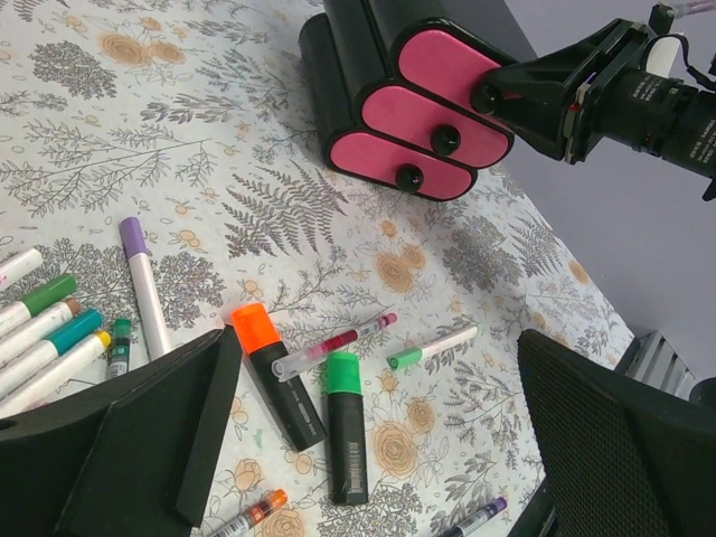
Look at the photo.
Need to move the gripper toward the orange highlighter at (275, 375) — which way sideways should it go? left
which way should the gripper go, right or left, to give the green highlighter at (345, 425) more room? right
